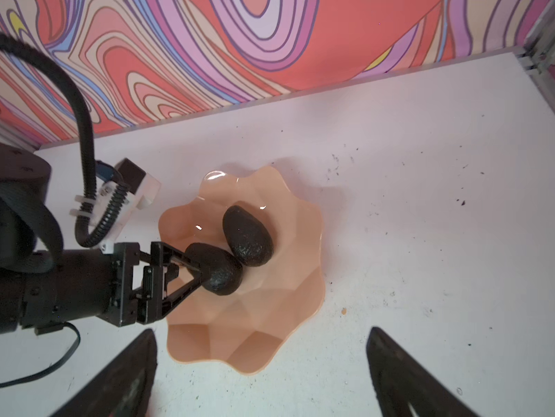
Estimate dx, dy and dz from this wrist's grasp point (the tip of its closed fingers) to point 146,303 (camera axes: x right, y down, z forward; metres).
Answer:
(-0.107, 0.029, 0.103)

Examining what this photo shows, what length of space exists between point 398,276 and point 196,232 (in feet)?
0.962

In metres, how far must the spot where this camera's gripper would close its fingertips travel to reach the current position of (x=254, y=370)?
0.178

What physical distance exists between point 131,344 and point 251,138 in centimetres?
41.7

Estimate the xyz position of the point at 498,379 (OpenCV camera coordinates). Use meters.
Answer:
(0.224, 0.163, 0.258)

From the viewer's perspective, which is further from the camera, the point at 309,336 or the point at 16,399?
the point at 16,399

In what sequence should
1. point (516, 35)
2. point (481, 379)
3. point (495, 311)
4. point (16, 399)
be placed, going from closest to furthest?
point (481, 379) < point (495, 311) < point (16, 399) < point (516, 35)

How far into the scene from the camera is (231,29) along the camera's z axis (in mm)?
411

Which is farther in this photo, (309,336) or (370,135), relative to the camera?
(370,135)

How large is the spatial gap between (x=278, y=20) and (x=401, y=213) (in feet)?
1.181

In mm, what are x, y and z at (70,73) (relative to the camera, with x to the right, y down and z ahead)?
(-448, -274, 468)

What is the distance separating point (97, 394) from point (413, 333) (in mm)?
318

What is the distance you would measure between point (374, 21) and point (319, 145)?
21.2 cm

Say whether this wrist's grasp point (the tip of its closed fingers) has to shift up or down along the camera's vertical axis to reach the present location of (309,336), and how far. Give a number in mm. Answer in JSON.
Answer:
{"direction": "down", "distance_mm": 103}

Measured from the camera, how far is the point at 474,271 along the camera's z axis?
30.0 centimetres

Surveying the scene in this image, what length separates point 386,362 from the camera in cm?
8.3

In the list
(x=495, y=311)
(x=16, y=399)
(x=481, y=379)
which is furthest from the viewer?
(x=16, y=399)

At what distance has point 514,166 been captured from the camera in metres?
0.342

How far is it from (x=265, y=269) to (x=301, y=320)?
0.098 metres

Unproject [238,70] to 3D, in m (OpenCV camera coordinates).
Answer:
(-0.083, -0.266, 0.471)

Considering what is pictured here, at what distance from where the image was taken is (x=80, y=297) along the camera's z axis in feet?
0.587

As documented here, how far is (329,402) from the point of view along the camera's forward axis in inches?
10.73

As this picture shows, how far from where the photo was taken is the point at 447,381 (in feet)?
0.866

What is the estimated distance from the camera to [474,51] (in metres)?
0.452

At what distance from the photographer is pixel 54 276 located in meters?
0.169

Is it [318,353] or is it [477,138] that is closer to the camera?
[318,353]

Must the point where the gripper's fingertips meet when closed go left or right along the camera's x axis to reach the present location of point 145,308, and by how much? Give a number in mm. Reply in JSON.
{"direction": "left", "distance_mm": 110}
